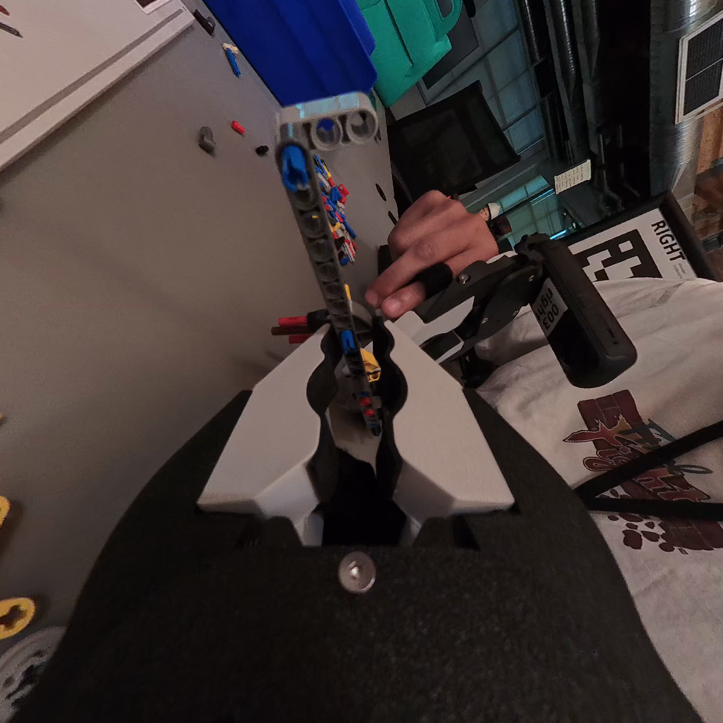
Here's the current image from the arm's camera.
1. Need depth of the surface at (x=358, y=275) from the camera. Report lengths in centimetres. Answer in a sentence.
From where the picture was taken, the surface at (x=358, y=275) is about 34.2 centimeters away.
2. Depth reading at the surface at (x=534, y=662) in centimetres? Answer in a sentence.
The surface at (x=534, y=662) sits 4.1 centimeters from the camera.
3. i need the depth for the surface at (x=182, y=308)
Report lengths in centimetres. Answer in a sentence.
The camera is separated from the surface at (x=182, y=308) by 15.0 centimeters.
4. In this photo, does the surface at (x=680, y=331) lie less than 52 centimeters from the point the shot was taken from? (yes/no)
Yes
